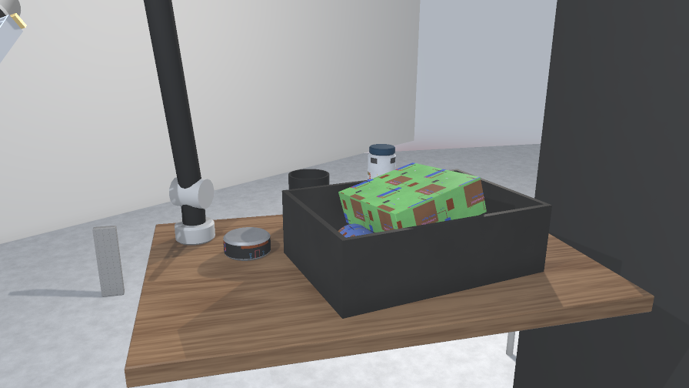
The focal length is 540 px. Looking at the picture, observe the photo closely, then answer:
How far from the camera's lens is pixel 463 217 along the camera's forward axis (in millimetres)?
868

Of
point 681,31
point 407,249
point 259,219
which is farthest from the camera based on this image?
point 259,219

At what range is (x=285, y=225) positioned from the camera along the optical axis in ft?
3.174

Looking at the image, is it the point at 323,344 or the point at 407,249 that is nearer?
the point at 323,344

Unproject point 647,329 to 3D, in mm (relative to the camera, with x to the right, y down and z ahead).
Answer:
(583, 261, 1036)

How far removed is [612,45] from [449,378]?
1419 mm

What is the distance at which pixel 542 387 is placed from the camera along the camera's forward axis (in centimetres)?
139.3

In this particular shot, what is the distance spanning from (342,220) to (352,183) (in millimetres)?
73

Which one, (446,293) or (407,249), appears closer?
(407,249)

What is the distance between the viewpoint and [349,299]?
76.8cm

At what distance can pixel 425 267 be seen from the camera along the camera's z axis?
812mm

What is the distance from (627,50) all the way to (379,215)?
0.605 m

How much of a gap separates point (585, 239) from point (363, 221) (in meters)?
0.567

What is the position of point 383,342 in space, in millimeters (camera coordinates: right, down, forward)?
(53, 205, 743)

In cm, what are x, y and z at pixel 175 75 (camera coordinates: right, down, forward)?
(-28.8, -20.1, 92.0)

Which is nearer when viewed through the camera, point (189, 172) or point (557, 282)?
point (557, 282)

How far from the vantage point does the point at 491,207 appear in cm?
101.7

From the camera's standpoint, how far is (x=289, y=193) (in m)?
0.944

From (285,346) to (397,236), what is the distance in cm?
21.8

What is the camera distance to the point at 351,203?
0.949 m

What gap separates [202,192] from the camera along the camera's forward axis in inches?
39.82

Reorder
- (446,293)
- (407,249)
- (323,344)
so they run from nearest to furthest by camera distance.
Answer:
1. (323,344)
2. (407,249)
3. (446,293)

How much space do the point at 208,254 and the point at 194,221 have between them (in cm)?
7.9
